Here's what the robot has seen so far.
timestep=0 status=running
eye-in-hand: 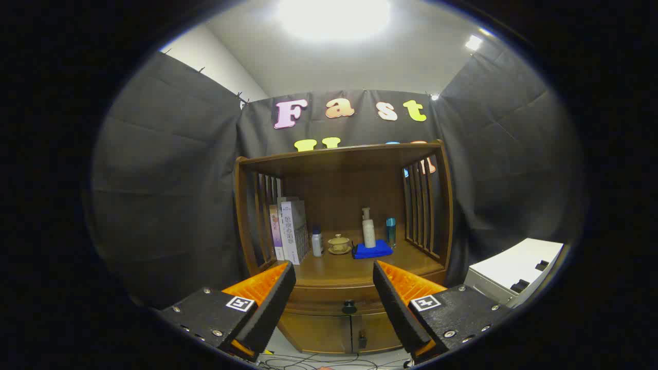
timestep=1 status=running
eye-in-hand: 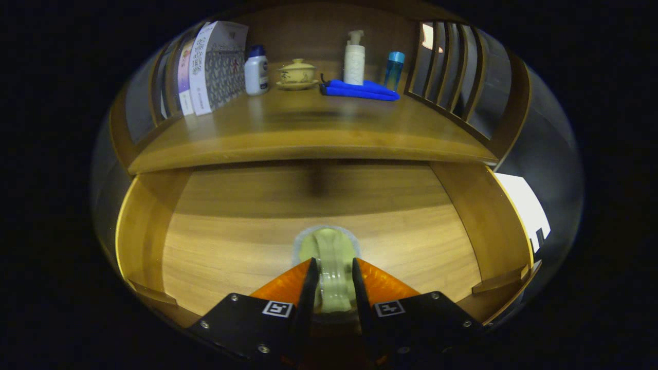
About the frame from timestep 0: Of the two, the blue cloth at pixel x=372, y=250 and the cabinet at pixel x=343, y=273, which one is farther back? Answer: the blue cloth
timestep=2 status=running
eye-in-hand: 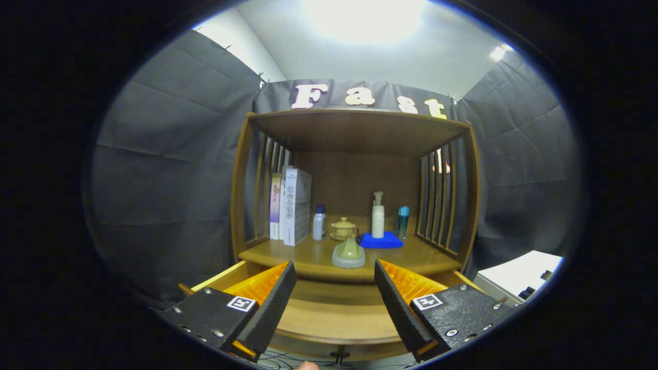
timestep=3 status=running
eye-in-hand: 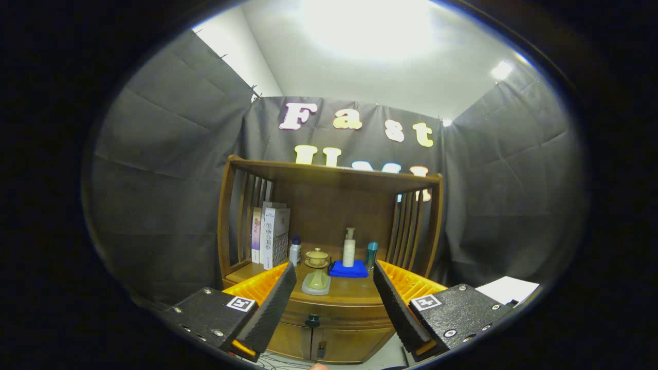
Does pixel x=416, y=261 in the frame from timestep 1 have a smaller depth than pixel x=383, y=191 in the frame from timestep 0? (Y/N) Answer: Y
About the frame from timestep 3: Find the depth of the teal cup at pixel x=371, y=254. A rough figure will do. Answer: around 23in
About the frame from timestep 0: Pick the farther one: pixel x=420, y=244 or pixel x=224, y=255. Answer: pixel x=224, y=255
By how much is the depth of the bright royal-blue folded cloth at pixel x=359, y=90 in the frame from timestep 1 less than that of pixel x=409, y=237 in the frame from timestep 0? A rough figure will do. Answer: 16in
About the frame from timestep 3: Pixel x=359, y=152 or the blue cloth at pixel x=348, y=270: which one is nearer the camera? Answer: the blue cloth at pixel x=348, y=270
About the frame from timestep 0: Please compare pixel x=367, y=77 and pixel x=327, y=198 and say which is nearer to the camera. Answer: pixel x=327, y=198
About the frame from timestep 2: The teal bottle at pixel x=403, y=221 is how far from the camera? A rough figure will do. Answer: around 21in
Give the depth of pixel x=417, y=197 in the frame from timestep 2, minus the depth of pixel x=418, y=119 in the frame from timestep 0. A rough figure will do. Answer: -23in
